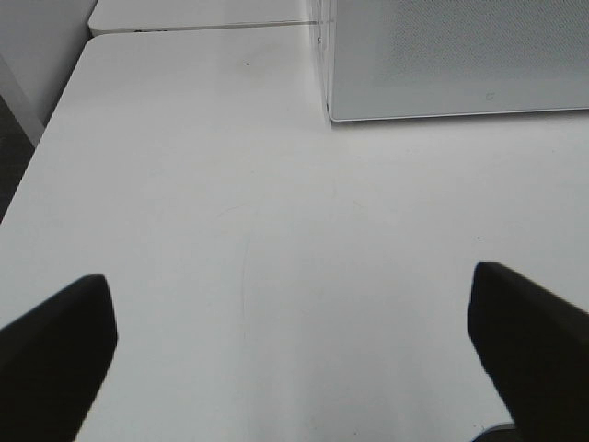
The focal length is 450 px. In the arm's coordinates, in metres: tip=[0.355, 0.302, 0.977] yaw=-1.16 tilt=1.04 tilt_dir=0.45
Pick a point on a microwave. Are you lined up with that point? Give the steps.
Microwave: pixel (399, 59)
Spot straight below the gripper: below the picture
Error right in the picture: about 0.106 m
Error up in the picture: about 0.367 m
Picture right, in the arm's axes = (cos(yaw), sin(yaw)) = (cos(-1.16), sin(-1.16)) = (0.399, -0.917)
Picture up, in the arm's axes = (-sin(yaw), cos(yaw)) = (0.917, 0.399)
Move = error right * picture right + error up * picture up = 0.106 * (0.399, -0.917) + 0.367 * (0.917, 0.399) = (0.379, 0.049) m
Goal = tip + move = (0.355, 0.302) + (0.379, 0.049) = (0.734, 0.351) m
Distance to move = sqrt(0.379^2 + 0.049^2) = 0.382 m
Lined up (within 0.02 m)? 0.382 >= 0.02, so no
